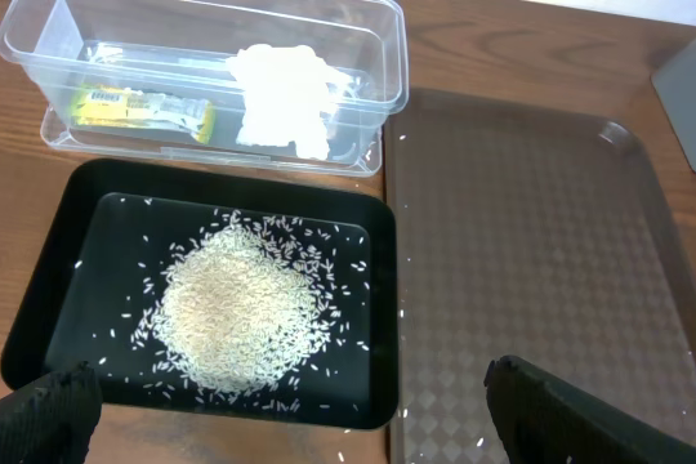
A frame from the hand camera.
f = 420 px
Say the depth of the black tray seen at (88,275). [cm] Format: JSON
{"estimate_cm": 34.2}
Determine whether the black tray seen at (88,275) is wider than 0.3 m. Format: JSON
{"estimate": false}
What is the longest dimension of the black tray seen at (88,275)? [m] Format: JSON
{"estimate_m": 0.274}
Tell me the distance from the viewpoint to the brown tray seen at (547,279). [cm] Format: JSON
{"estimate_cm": 39.0}
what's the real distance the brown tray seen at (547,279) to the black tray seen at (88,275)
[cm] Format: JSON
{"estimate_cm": 40.9}
